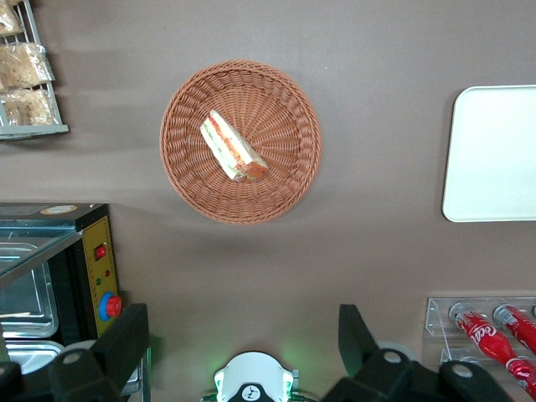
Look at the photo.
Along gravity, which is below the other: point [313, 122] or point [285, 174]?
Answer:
Point [285, 174].
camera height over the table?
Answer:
Approximately 647mm.
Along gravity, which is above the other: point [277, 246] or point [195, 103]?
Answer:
Point [195, 103].
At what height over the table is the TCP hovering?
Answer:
Approximately 503mm.
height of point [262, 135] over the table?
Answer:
Approximately 16mm.
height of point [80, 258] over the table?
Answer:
Approximately 118mm.
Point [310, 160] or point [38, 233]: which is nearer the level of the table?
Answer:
Point [310, 160].
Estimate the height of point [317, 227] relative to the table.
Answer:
Approximately 0mm.
